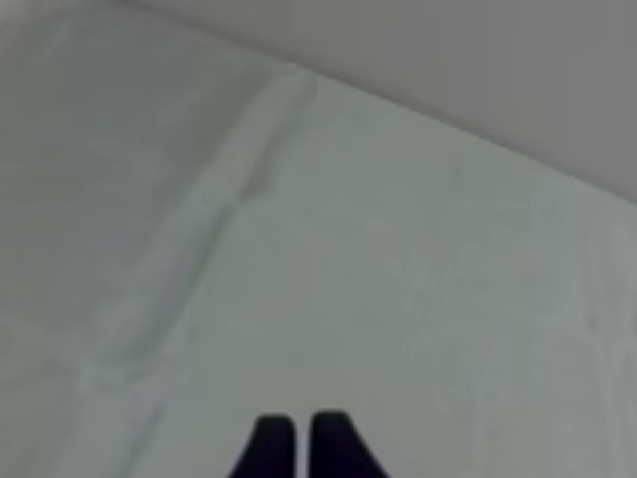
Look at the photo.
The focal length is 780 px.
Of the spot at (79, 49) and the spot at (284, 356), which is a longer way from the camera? The spot at (79, 49).
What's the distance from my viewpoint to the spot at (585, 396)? Around 43.1 cm.
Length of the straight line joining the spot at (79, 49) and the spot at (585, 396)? Around 45.1 cm.
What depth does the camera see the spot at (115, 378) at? Around 34.7 cm.
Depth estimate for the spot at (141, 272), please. Around 41.0 cm.
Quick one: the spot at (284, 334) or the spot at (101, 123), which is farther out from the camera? The spot at (101, 123).
